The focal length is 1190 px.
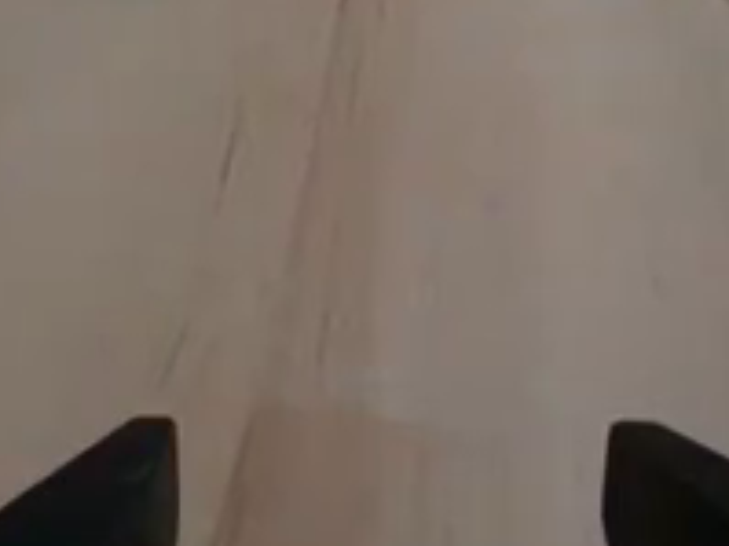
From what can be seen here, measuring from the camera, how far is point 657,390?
191 millimetres

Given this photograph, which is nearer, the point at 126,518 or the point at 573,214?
the point at 126,518

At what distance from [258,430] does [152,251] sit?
0.04m

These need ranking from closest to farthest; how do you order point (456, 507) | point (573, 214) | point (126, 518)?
point (126, 518) → point (456, 507) → point (573, 214)

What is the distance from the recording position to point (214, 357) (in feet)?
0.62

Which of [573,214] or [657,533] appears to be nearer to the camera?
[657,533]

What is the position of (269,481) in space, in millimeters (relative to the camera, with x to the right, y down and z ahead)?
(-14, 31, 176)

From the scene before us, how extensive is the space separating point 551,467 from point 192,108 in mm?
96

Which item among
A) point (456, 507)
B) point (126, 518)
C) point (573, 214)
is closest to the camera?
point (126, 518)

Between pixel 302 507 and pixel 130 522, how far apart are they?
9.2cm

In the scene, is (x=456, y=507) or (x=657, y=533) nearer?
(x=657, y=533)

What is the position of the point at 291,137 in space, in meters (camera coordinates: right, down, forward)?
(-0.014, -0.025, 0.220)

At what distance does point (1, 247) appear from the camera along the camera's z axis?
200mm

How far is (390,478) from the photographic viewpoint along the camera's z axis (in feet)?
0.58

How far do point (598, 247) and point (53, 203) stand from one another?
9.6 centimetres

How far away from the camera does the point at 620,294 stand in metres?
0.20

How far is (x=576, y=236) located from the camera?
8.25 inches

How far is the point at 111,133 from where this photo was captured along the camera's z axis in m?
0.22

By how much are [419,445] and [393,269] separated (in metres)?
0.03

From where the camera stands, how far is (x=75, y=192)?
20.9 centimetres

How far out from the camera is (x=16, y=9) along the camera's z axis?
9.35 inches

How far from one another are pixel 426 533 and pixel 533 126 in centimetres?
8.6

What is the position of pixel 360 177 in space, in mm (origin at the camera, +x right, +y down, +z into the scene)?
(-1, -17, 215)
